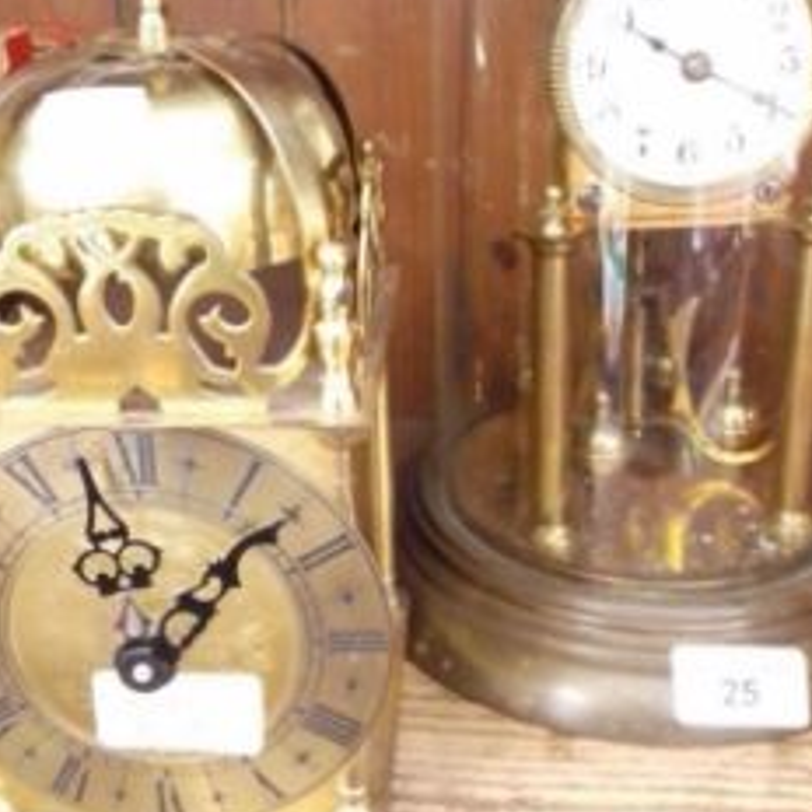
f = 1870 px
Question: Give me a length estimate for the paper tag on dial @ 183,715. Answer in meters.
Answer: It's about 0.039 m long.

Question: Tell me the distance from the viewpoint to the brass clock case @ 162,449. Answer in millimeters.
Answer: Looks like 412 mm.

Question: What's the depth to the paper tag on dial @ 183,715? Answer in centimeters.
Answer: I'd say 42.7 cm.

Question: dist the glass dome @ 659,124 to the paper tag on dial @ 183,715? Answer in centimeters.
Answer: roughly 19.3 cm

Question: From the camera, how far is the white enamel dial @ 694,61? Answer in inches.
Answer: It's 19.0 in away.

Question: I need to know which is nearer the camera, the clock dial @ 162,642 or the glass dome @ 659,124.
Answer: Should be the clock dial.

